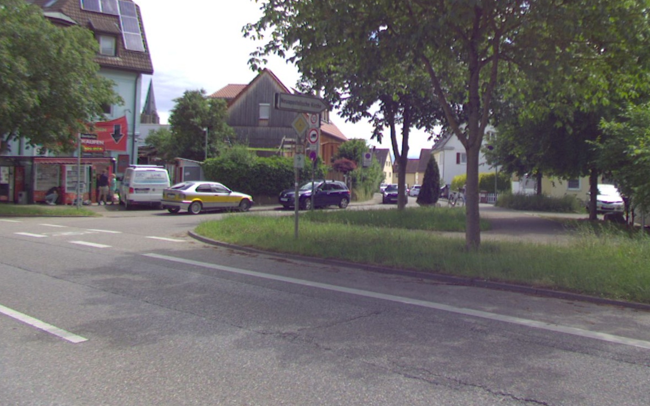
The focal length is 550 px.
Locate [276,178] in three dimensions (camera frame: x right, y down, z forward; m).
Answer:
(-2.55, -1.28, 29.63)

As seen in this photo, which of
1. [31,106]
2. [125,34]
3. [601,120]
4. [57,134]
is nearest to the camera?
[601,120]

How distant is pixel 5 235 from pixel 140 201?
1070cm

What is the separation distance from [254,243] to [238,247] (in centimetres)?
36

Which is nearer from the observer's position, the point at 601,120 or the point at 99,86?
the point at 601,120

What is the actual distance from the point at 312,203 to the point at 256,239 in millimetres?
15471

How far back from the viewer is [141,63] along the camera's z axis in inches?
1284

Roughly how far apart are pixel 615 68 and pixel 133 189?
71.8ft

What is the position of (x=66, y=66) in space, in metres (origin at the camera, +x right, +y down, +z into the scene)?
(-10.42, -5.46, 23.23)

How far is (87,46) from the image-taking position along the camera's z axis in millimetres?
25741

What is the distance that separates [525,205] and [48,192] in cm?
2481

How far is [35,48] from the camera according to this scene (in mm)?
23064

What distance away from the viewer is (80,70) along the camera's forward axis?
79.7 feet

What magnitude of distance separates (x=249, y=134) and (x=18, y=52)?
16.1 meters

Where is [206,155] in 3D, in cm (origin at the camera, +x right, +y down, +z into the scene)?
(-617, -249, 2976)

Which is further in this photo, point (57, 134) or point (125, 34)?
point (125, 34)

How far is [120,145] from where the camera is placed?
3233 centimetres

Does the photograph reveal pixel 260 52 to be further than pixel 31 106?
No

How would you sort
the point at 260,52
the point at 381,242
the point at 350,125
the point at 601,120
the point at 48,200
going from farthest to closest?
the point at 48,200
the point at 350,125
the point at 601,120
the point at 260,52
the point at 381,242

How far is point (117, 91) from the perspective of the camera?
105ft

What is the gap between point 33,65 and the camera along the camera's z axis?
22.1 metres

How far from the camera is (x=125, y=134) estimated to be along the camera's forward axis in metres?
32.3

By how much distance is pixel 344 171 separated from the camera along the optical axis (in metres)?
37.5
